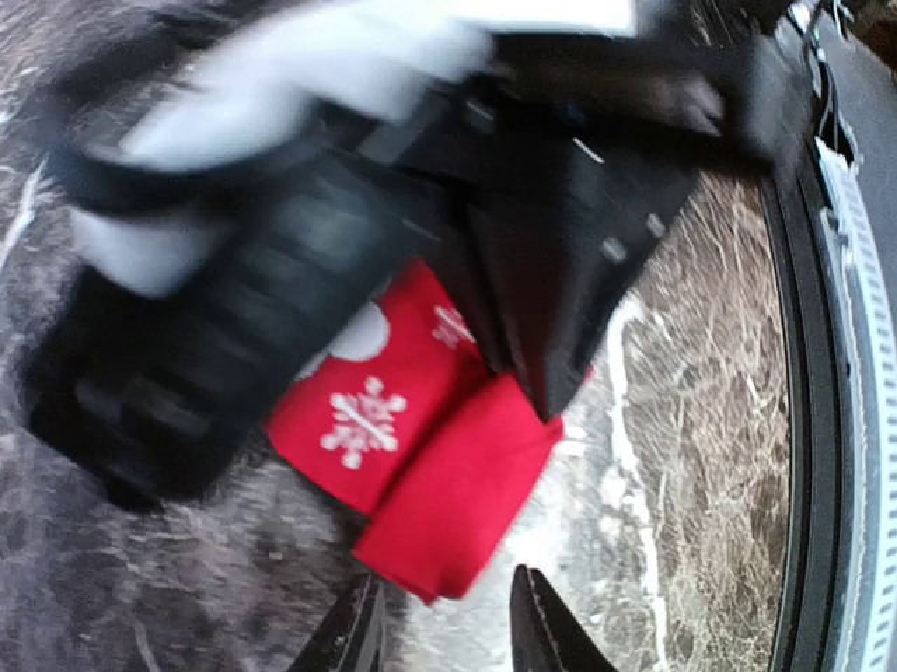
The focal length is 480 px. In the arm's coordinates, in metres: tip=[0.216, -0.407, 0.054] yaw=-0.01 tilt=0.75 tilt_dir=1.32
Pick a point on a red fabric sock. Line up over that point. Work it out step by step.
Red fabric sock: at (440, 524)
Spot straight below the gripper: (430, 576)
Error right in the image ≈ 0.002 m
Error up in the image ≈ 0.014 m
Image right, in the arm's axes = (cos(yaw), sin(yaw)) = (cos(-0.01), sin(-0.01)) = (1.000, -0.010)
Image up, in the arm's axes = (-sin(yaw), cos(yaw)) = (0.010, 1.000)
Move = error right × image right + error up × image up = 0.002 × (1.000, -0.010) + 0.014 × (0.010, 1.000) = (0.002, 0.014) m
New position = tip + move = (0.216, -0.407) + (0.002, 0.014) = (0.218, -0.393) m
Length of the move = √(0.002² + 0.014²) = 0.014 m
Lined up already (within 0.02 m)? 0.014 < 0.02, so yes
